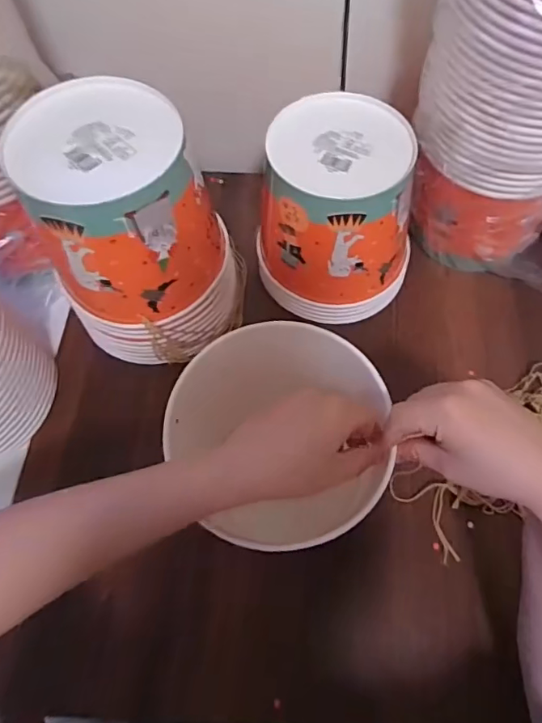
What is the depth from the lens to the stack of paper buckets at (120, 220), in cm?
45.6
